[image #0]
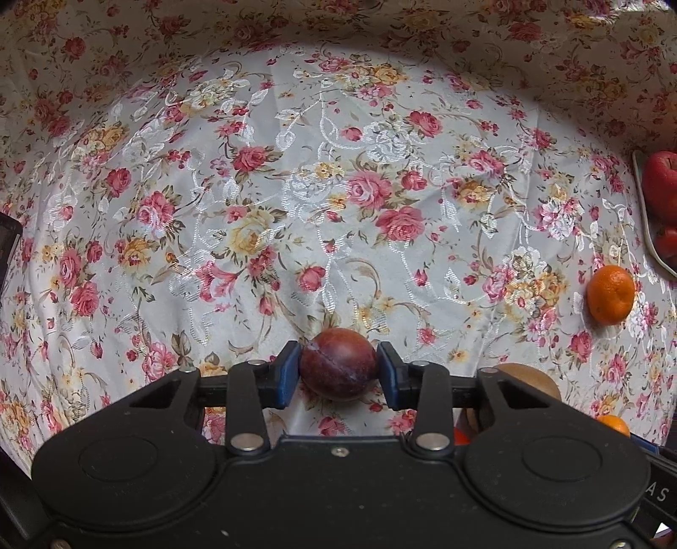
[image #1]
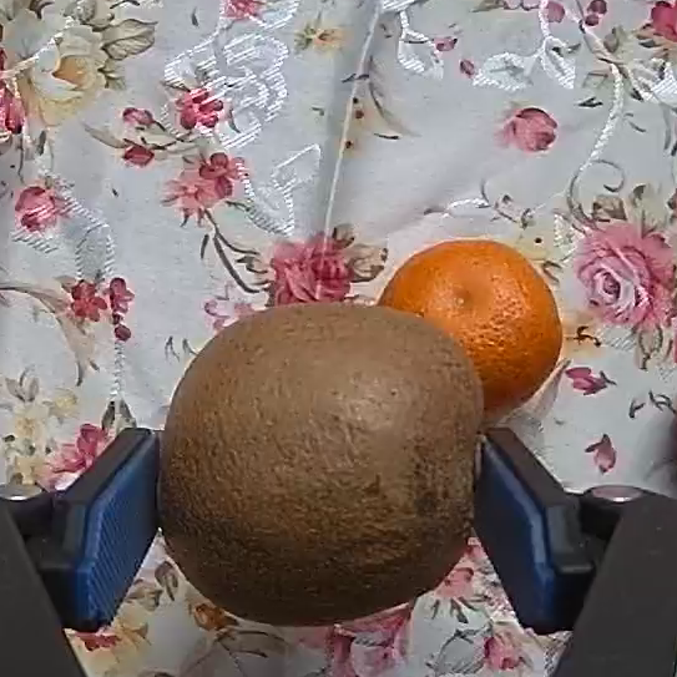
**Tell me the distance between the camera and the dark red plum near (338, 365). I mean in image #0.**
Maybe 132mm.

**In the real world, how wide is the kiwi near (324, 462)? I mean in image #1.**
roughly 44mm

